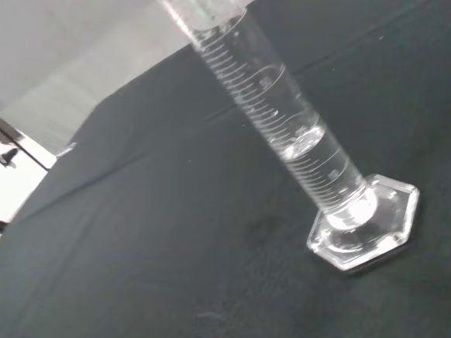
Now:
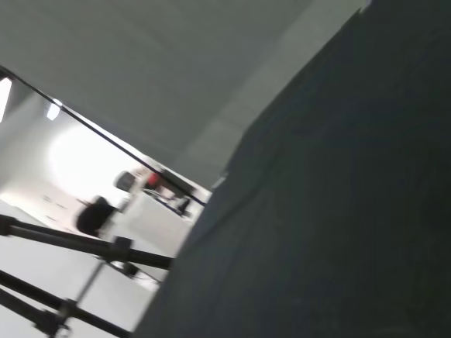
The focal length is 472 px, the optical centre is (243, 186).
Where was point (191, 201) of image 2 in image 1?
[19, 151]
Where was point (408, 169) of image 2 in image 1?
[238, 195]
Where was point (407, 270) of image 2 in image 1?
[225, 274]
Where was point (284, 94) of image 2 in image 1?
[145, 80]
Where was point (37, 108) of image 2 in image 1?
out of view
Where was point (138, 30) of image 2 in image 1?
out of view
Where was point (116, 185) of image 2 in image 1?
out of view
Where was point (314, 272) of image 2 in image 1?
[155, 263]
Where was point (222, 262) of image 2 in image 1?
[66, 238]
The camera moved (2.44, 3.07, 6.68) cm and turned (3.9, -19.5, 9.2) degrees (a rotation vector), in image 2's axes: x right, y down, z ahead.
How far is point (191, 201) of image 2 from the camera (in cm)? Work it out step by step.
In image 1: (19, 151)
Lens distortion: small
Without the rotation = (19, 151) rotated by (-3.9, 19.5, -9.2) degrees = (194, 206)
Disparity in y = 206 - 201 = 5 px, too small to triangulate
Depth ~ 329.4 cm
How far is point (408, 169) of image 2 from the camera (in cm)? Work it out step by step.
In image 1: (238, 195)
Lens distortion: small
Without the rotation = (238, 195) rotated by (-3.9, 19.5, -9.2) degrees = (409, 216)
Disparity in y = 216 - 169 = 47 px
Pixels from centre = 216 - 186 = 30 px
Depth = (focal length * move down - pixels from centre * move ahead) / disparity = (472 * 3.07 - 30 * 6.68) / 47 = (1449.04 - 200.4) / 47 = 1248.64 / 47 = 26.6 cm
